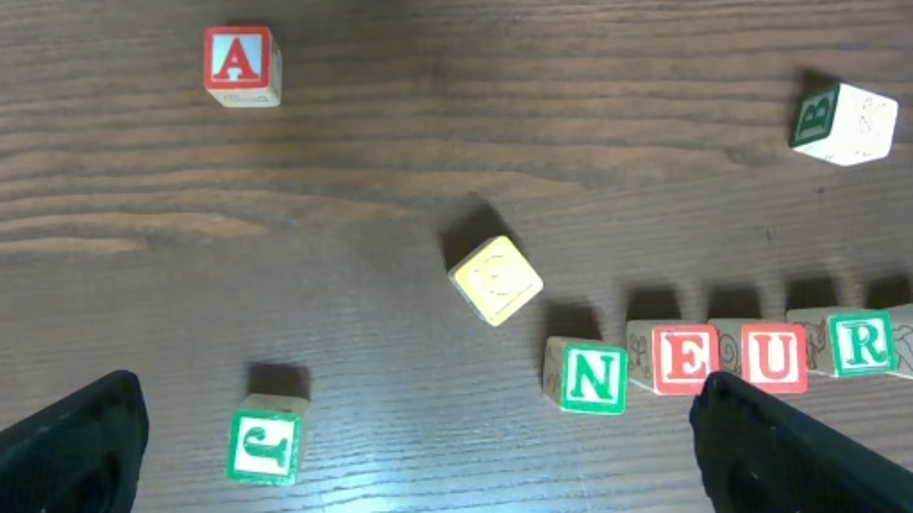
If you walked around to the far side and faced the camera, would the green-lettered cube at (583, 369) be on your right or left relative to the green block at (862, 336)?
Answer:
Right.
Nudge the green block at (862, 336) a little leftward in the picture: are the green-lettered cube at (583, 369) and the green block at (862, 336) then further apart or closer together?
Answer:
Closer together.
